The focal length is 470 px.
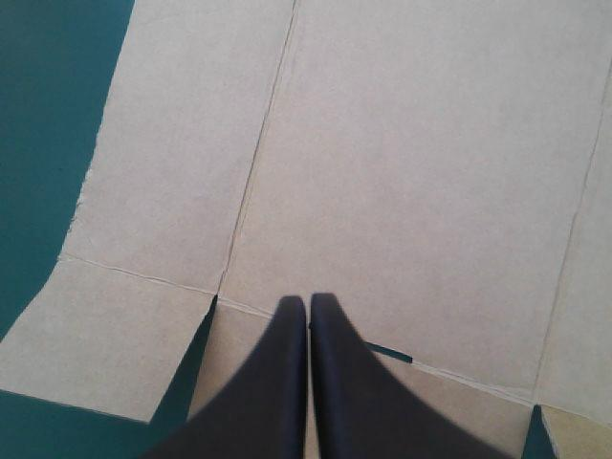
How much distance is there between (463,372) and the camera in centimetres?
24.7

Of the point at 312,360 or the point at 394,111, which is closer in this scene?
the point at 312,360

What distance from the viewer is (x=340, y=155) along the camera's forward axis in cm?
27.8

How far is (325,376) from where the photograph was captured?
8.1 cm

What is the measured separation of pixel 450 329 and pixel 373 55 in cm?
16.0

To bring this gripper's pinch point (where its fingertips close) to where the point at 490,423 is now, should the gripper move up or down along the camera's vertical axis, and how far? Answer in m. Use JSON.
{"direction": "down", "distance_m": 0.078}

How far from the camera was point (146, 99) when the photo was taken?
1.053ft

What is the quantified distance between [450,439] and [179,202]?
0.266m

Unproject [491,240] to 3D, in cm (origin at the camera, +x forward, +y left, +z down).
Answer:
(24.9, -9.9, 1.8)

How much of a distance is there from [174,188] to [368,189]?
12.7 centimetres

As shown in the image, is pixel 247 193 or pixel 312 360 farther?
pixel 247 193

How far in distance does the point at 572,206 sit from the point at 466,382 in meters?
0.104

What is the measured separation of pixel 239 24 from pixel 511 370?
0.841 feet

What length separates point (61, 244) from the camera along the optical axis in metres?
0.327

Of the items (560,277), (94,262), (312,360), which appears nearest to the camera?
(312,360)

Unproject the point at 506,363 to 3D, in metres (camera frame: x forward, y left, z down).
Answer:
(0.241, -0.103, 0.080)

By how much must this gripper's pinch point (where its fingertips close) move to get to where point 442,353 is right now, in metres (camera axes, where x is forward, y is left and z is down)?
(0.130, -0.072, 0.046)

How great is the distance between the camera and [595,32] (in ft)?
0.805

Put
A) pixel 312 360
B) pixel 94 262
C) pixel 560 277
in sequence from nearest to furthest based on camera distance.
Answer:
pixel 312 360, pixel 560 277, pixel 94 262

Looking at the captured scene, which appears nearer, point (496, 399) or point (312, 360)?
point (312, 360)

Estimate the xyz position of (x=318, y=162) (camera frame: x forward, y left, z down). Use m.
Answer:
(0.281, -0.010, -0.026)

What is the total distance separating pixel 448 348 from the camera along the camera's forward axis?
0.250 meters

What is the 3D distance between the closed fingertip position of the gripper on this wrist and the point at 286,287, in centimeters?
16.0

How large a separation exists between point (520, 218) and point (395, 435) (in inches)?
8.31

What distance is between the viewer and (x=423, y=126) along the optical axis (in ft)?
0.871

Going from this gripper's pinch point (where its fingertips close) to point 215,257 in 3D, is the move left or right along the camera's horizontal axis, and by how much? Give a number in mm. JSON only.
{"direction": "left", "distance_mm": 55}

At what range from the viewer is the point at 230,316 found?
28.7 centimetres
